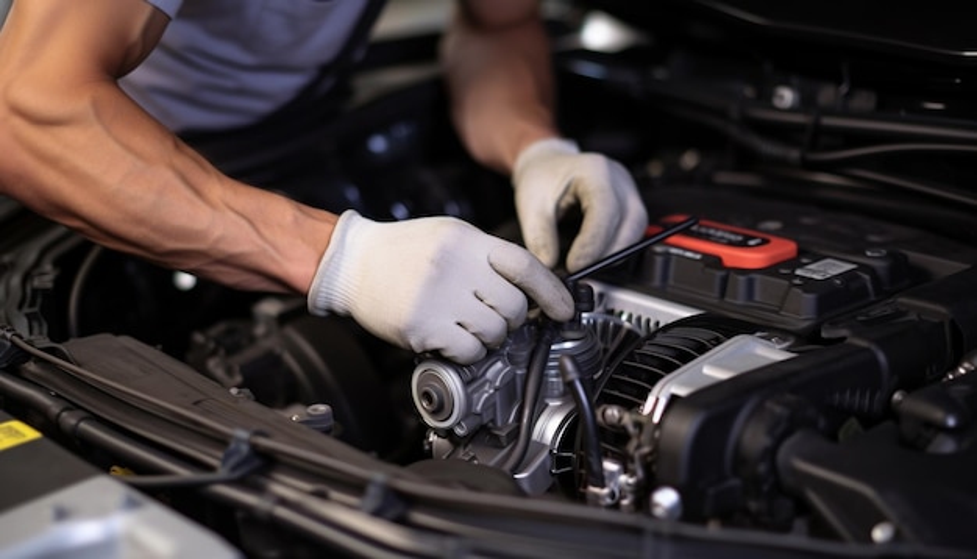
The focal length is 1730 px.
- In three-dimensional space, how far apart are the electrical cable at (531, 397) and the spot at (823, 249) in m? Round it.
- It's about 0.3 m.
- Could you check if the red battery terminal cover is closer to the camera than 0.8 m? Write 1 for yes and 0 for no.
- 0
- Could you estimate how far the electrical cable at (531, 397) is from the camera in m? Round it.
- The depth is 1.2 m.
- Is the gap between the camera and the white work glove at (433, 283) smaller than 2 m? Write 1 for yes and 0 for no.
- 1
